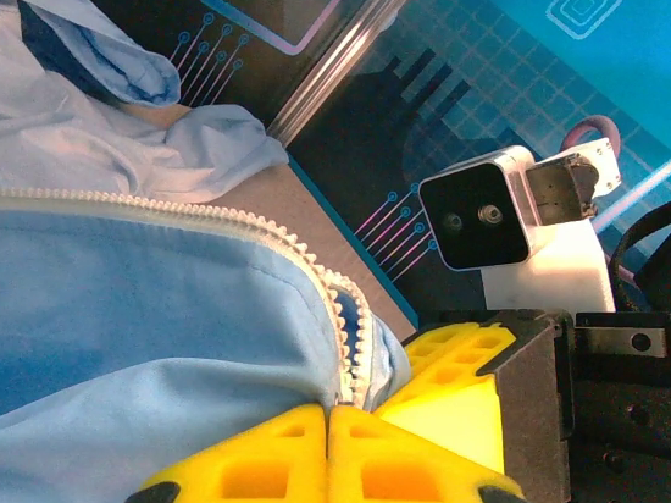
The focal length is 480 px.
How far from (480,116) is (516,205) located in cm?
63.5

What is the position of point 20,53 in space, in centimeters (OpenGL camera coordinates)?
(-26.3, 16.5, -38.6)

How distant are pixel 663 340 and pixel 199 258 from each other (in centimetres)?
14.6

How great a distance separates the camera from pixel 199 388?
11.6 cm

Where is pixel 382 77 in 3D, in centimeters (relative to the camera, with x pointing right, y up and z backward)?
(8.3, 30.7, -84.5)

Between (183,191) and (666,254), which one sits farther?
(183,191)

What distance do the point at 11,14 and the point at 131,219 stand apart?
415 millimetres

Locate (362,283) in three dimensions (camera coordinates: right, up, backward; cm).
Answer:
(4.1, -4.9, -71.7)

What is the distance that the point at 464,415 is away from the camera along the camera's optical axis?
13.0cm

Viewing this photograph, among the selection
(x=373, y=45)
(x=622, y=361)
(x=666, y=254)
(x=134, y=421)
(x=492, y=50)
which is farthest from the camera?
(x=373, y=45)

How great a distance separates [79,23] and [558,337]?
0.48 metres

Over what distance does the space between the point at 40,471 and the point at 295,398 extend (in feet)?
0.23

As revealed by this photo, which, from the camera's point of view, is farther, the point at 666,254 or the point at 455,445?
the point at 666,254

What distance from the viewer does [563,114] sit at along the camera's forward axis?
698 millimetres

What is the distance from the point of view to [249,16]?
28.09 inches

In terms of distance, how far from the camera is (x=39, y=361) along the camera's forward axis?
132 mm

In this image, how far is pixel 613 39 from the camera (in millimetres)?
667

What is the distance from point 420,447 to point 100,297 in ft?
0.31

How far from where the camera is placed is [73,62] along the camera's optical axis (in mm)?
465

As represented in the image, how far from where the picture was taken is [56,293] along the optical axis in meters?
0.12

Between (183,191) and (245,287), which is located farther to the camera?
(183,191)

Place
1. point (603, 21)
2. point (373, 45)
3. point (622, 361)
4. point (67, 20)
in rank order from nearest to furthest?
point (622, 361), point (67, 20), point (603, 21), point (373, 45)

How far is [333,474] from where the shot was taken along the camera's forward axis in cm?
6.6
